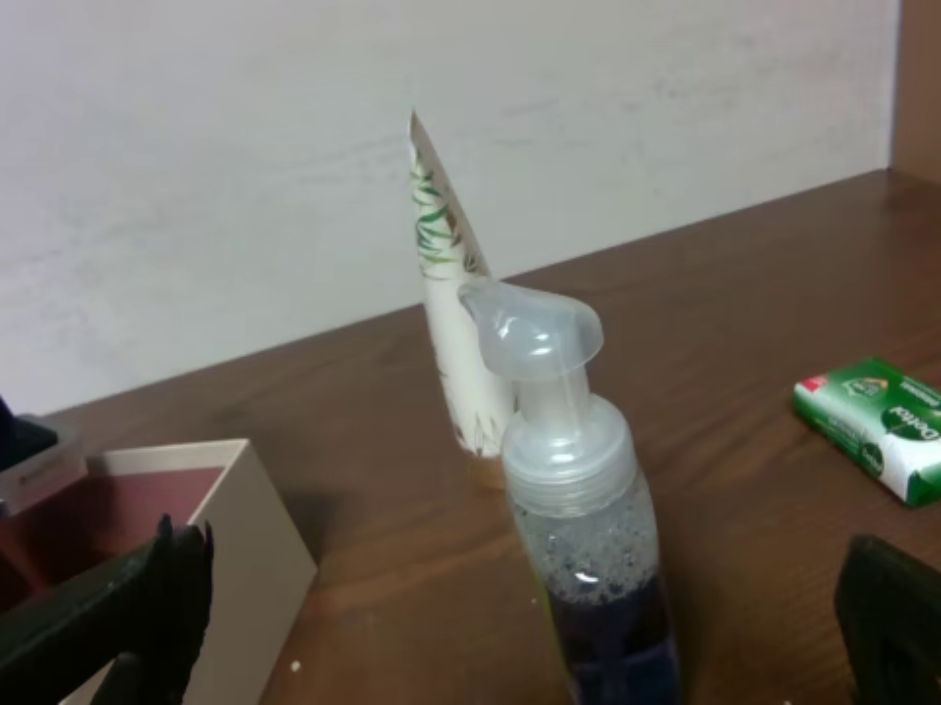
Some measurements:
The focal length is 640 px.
In which lateral direction, left or right, does the green packet sit relative to the gripper? Answer: Right
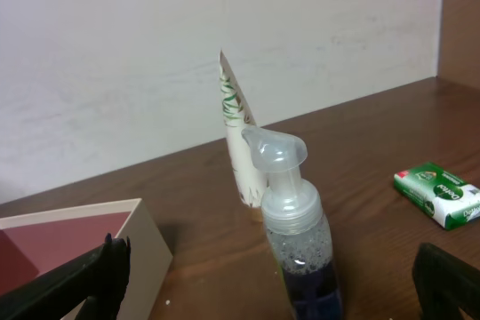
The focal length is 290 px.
In which lateral direction, left or right, does the green packet sit relative to the gripper? Answer: Right
